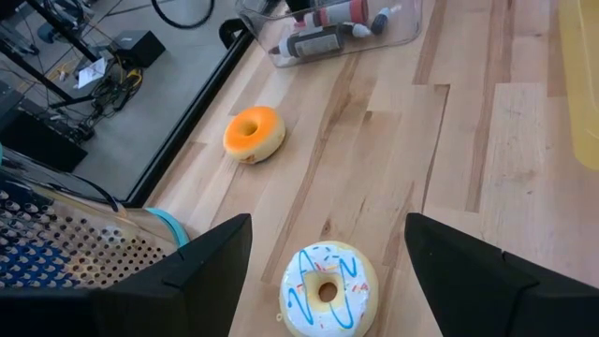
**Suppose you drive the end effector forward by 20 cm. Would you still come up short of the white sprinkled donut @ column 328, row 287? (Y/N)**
N

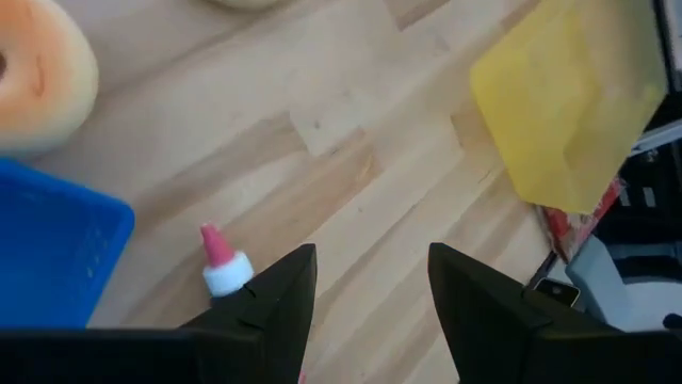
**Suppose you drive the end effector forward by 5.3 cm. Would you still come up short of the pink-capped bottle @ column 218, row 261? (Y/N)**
Y

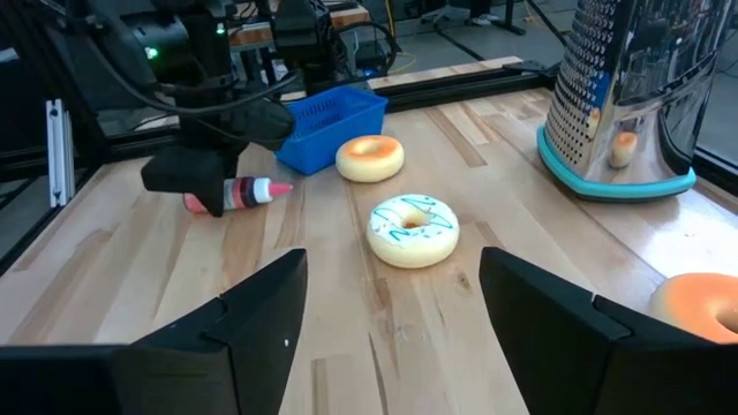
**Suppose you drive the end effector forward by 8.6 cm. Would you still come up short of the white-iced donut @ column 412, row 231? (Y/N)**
Y

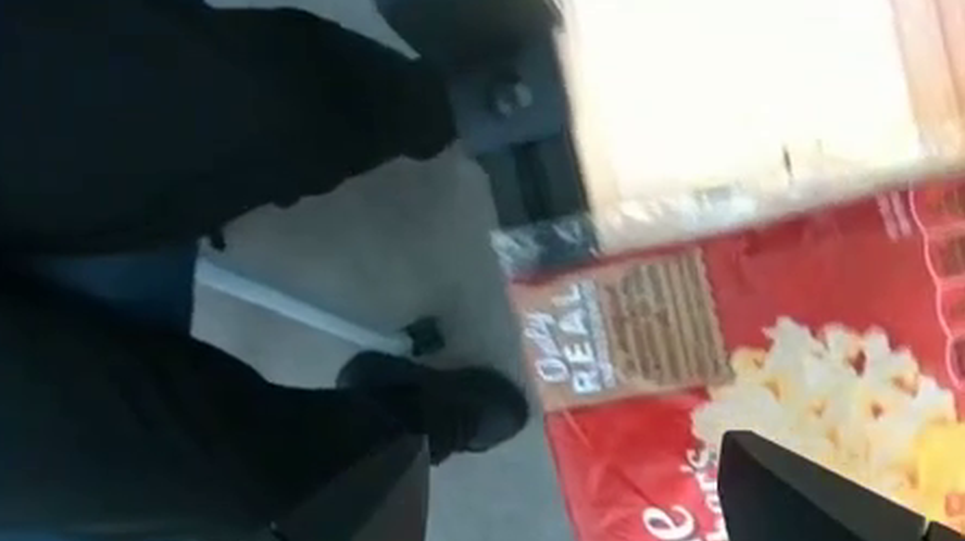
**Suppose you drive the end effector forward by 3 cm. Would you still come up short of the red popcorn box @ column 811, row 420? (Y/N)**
Y

